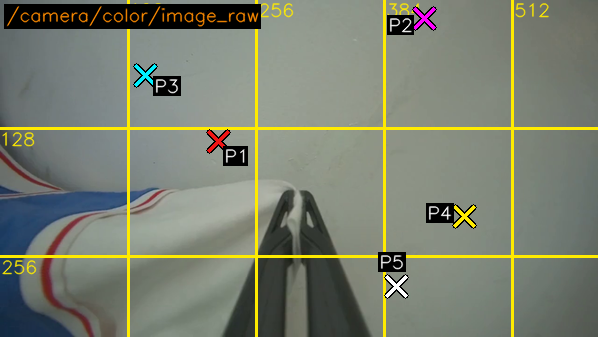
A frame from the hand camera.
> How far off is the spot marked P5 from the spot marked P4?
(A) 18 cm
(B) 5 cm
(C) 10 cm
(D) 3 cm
(C)
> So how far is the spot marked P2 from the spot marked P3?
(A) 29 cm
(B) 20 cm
(B)
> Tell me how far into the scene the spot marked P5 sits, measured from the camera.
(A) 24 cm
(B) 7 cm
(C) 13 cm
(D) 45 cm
(A)
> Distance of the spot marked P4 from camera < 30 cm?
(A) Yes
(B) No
(A)
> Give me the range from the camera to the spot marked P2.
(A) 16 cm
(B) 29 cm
(A)
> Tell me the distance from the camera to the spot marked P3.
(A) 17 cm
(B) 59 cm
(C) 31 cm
(A)
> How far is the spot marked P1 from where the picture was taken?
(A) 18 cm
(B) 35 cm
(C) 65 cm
(A)
